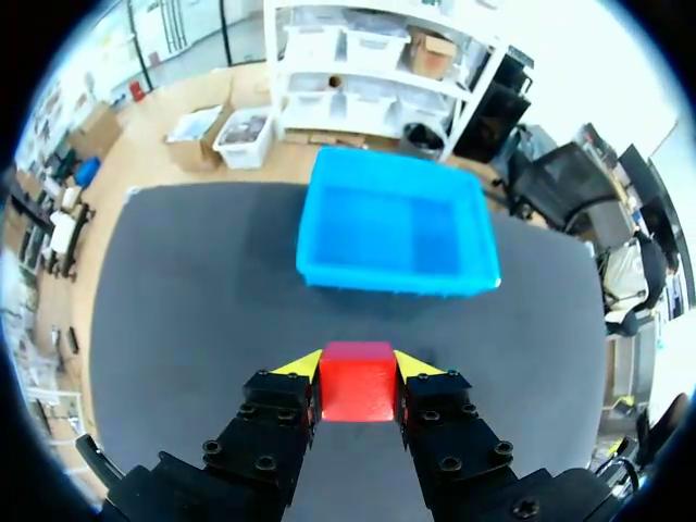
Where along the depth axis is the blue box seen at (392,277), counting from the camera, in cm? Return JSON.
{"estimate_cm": 21.7}
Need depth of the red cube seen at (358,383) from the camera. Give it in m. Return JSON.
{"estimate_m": 0.101}
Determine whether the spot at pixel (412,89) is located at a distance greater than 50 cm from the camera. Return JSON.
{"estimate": true}
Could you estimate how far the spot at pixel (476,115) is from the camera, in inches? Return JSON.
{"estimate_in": 43.8}
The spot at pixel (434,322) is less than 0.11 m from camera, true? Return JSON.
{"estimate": false}
